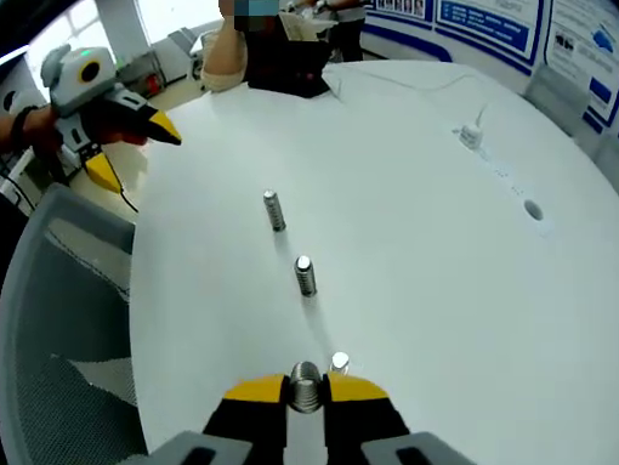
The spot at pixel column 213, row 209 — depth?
33cm
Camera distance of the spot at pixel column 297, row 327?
23cm
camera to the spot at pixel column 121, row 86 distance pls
20cm
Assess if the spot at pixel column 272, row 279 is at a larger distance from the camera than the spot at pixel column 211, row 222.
no
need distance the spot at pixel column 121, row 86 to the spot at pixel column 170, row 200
20cm
